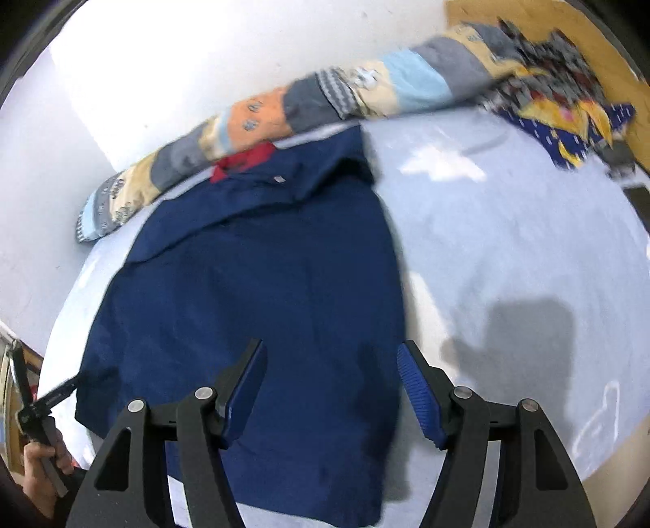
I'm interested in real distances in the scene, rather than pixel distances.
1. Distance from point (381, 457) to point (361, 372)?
6.2 cm
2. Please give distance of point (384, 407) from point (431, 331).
6.2 cm
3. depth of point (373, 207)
26.3 cm
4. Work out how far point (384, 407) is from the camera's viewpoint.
14.2 cm
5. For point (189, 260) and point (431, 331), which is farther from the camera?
point (189, 260)
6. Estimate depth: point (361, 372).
16.2 cm
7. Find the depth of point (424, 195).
25.8 cm
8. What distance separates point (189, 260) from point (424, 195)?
30.4 cm
